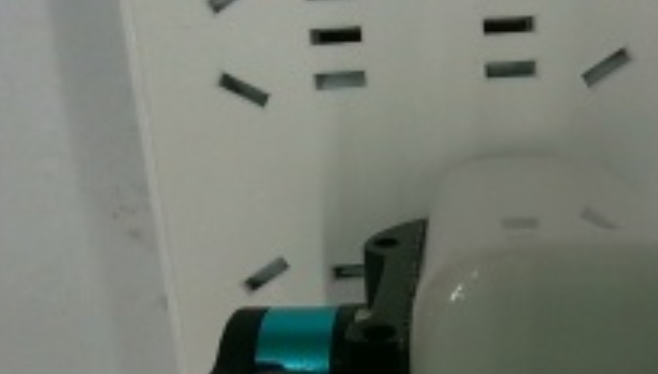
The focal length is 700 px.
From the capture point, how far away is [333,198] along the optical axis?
0.356 ft

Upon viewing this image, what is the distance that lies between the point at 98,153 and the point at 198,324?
0.046 m

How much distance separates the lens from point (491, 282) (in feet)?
0.186

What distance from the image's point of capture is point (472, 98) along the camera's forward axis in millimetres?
103

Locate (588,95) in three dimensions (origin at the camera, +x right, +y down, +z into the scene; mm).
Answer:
(39, -14, 101)

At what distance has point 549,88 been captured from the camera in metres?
0.101

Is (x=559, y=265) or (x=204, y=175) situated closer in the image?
(x=559, y=265)

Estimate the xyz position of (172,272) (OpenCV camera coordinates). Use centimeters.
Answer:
(-2.3, 1.3, 11.4)

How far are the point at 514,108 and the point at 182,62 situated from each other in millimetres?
49

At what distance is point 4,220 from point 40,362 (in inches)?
1.16

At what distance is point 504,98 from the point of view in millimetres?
103

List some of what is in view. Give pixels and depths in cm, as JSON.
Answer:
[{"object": "strip", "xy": [404, 59], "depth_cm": 10.4}]

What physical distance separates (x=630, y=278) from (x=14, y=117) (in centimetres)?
12.3

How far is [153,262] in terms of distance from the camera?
145 millimetres

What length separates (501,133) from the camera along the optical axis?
0.103m

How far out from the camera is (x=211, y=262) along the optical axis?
0.113 m

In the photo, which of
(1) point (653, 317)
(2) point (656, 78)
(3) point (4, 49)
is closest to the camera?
(1) point (653, 317)

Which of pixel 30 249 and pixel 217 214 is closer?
pixel 217 214
